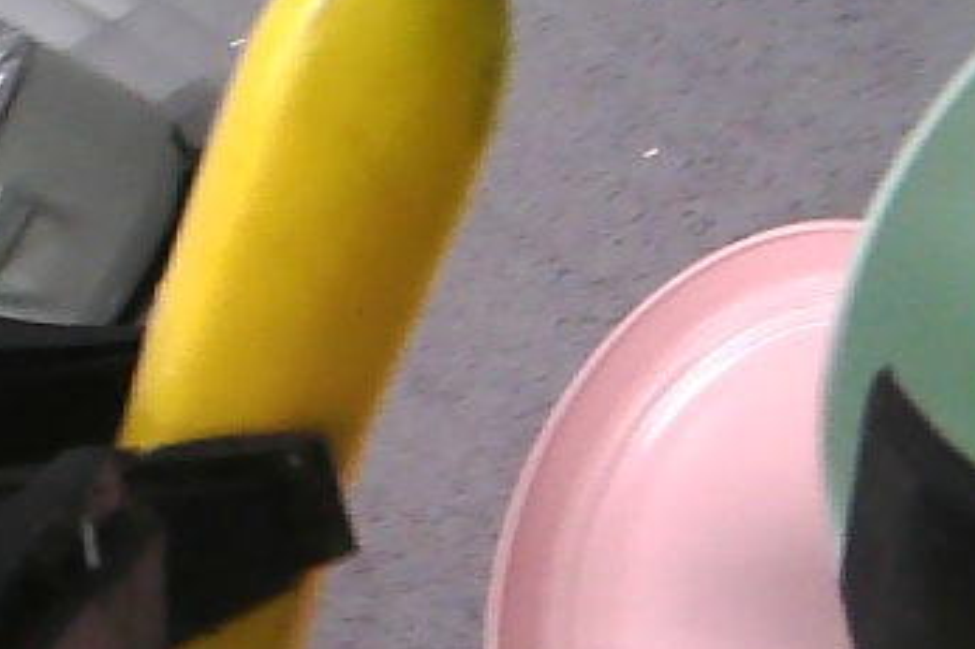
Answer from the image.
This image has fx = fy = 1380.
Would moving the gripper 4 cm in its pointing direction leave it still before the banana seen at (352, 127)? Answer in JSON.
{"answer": true}
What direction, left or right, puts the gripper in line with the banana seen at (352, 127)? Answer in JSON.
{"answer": "left"}
